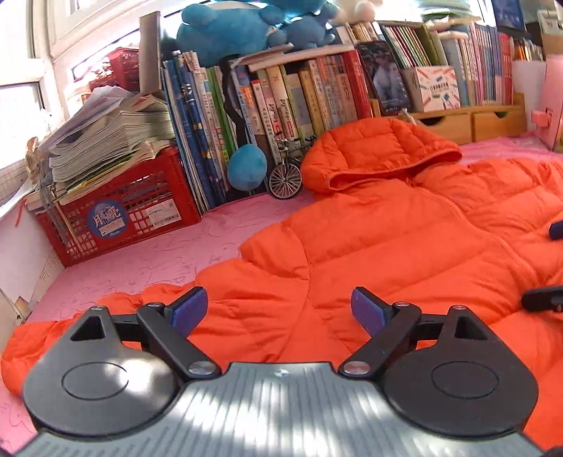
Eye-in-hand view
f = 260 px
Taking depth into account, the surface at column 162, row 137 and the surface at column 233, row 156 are 13 centimetres apart.
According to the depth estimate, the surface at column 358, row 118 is 45 centimetres from the camera.
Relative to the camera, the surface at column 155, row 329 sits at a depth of 8 centimetres.
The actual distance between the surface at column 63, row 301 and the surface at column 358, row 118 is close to 62 centimetres.
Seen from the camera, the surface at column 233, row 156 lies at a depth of 41 centimetres.
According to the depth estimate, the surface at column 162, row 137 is 40 centimetres from the camera.
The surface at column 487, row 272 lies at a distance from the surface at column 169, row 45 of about 53 centimetres.
